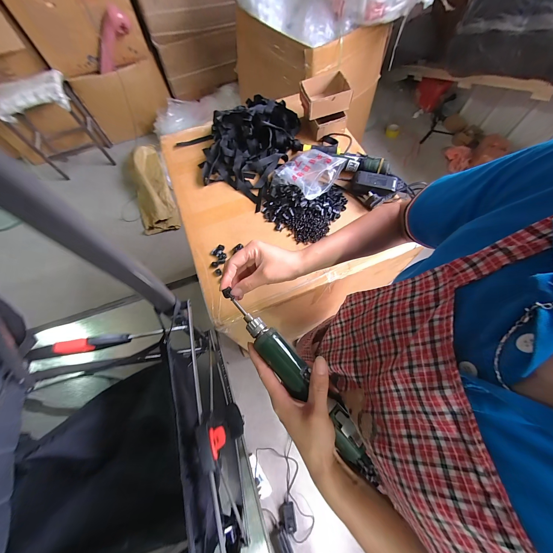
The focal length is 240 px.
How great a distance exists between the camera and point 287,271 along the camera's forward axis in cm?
36.0

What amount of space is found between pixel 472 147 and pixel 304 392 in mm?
2234

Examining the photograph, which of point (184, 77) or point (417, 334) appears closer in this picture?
point (417, 334)

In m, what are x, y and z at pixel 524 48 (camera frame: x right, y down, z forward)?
(1.219, -1.122, 1.194)

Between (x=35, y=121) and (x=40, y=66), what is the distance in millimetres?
329

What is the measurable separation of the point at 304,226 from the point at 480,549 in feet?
1.969

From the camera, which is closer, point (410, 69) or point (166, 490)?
point (166, 490)

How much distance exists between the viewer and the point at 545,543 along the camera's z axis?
0.136 meters

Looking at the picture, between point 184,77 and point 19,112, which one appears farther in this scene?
point 184,77

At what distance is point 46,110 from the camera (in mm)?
1554

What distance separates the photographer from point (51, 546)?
1.281 ft

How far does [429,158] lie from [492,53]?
25.30 inches

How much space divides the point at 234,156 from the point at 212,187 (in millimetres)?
121

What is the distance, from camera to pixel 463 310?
195mm

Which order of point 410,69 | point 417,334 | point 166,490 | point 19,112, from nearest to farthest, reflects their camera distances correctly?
point 417,334 < point 166,490 < point 19,112 < point 410,69

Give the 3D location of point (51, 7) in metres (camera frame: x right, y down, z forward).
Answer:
(-1.193, -1.428, 1.286)

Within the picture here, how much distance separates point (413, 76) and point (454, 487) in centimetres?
264.6

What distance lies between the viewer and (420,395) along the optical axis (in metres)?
0.202

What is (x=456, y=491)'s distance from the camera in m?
0.172

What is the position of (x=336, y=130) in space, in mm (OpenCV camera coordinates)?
(189, -458, 762)

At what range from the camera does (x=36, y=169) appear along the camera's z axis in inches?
75.70

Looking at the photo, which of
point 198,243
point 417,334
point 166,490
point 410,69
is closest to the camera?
point 417,334

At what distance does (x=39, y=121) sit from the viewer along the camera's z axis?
162.3 centimetres
